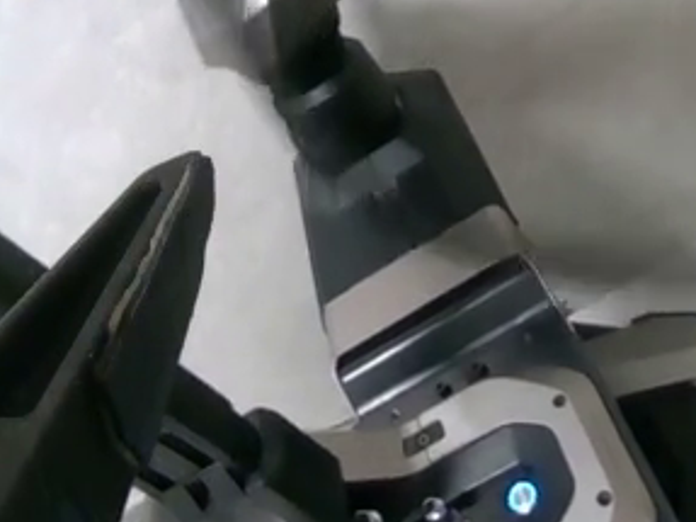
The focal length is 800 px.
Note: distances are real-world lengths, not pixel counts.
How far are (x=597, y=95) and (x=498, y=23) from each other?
154 millimetres

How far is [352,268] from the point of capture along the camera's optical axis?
1.858ft

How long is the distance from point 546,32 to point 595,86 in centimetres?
9.3

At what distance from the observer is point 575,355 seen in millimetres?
454

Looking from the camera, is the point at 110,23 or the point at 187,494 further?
the point at 110,23

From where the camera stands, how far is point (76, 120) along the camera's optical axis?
72.6 centimetres

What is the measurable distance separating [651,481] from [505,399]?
0.296ft

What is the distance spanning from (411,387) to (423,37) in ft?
1.357

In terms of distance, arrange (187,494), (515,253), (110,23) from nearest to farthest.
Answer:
(187,494) → (515,253) → (110,23)

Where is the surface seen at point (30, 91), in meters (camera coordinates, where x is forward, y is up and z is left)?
(0.705, 0.146, 0.265)

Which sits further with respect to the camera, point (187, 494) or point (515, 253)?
point (515, 253)

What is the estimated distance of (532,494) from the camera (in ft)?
1.358

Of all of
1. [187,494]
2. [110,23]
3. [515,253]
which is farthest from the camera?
[110,23]

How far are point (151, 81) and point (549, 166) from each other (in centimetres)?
45.2

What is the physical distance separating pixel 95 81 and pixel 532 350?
450 millimetres

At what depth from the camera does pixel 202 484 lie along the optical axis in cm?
36.5

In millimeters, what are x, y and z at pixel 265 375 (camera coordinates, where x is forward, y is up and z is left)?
(965, -131, 91)

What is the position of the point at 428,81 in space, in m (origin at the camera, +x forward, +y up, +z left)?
(0.648, 0.150, -0.068)

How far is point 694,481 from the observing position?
0.585 m

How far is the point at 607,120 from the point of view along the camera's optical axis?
0.870m

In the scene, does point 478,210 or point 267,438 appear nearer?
point 267,438

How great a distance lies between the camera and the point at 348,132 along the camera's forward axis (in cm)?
59.4

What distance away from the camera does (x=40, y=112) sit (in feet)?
2.355
